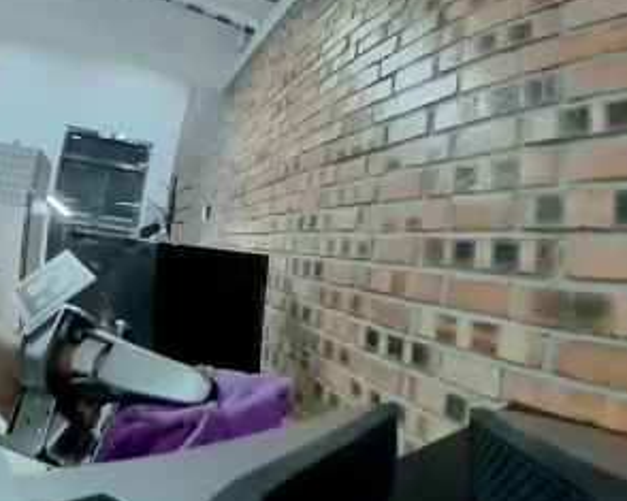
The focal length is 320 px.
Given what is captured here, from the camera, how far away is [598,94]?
272 millimetres

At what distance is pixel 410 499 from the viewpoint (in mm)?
183

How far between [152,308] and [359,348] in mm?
419

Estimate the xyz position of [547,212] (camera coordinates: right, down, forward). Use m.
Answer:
(0.291, -0.051, 0.331)

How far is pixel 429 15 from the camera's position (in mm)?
573

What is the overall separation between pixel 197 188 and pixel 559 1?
2.944 metres

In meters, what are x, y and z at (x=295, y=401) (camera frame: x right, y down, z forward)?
(-0.069, 0.437, 0.915)

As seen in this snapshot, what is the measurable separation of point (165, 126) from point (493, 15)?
15.805ft

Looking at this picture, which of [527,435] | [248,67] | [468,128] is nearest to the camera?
[527,435]

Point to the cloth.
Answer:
[199,414]

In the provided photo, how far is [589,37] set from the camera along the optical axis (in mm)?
278

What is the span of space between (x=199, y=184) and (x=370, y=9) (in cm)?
235.0

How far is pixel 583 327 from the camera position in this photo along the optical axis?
277 millimetres

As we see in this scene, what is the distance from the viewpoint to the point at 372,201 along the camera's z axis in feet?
2.203

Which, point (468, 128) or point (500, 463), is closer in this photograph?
point (500, 463)

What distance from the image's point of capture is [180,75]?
102.03 inches

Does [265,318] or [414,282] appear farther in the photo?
[265,318]

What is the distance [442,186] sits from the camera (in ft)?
1.635
